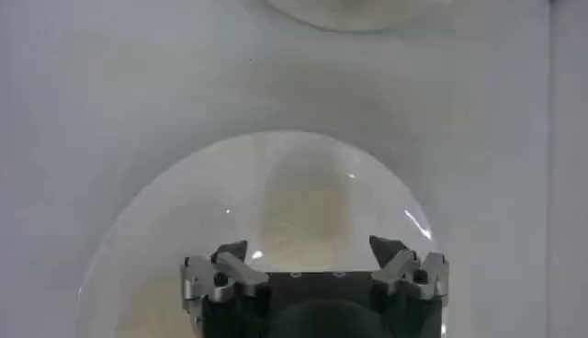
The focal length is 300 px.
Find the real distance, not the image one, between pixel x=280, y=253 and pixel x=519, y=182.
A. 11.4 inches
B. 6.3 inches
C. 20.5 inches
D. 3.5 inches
A. 11.4 inches

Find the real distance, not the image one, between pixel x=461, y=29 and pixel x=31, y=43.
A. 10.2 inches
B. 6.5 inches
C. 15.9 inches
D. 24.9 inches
C. 15.9 inches

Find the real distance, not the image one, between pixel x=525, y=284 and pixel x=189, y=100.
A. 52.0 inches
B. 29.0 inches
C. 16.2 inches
C. 16.2 inches

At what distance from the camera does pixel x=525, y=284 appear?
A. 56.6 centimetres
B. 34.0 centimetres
B. 34.0 centimetres

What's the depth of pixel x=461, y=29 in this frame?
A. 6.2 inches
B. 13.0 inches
B. 13.0 inches

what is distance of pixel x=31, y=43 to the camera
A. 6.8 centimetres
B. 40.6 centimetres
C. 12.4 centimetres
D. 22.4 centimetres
D. 22.4 centimetres

